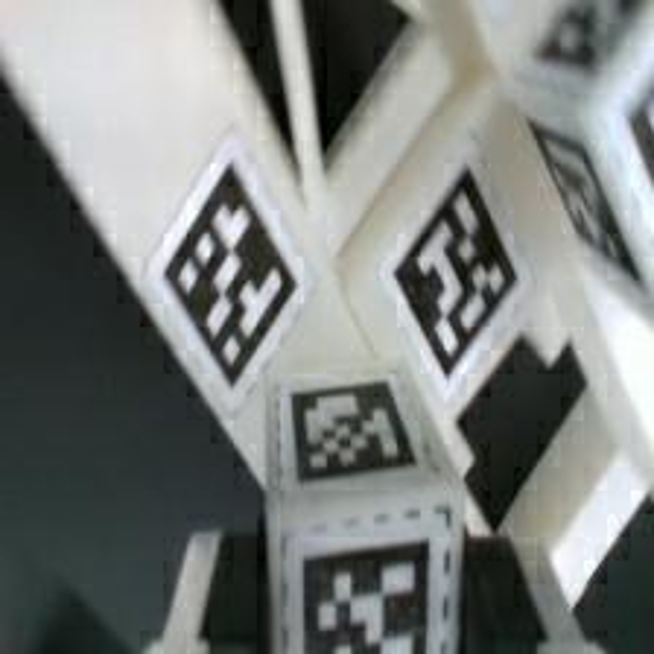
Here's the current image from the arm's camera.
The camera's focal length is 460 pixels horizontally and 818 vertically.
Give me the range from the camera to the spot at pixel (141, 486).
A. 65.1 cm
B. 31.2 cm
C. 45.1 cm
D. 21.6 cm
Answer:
D
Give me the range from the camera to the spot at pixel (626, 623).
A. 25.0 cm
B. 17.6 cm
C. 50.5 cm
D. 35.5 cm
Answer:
A
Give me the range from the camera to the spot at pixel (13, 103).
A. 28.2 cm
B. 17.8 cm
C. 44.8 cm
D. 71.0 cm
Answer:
B
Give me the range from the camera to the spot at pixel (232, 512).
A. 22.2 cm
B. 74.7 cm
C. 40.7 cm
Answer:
A
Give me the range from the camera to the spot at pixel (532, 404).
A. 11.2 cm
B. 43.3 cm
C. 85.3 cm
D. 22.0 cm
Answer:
D
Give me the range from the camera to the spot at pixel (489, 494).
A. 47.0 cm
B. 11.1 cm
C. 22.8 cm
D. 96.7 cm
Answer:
C
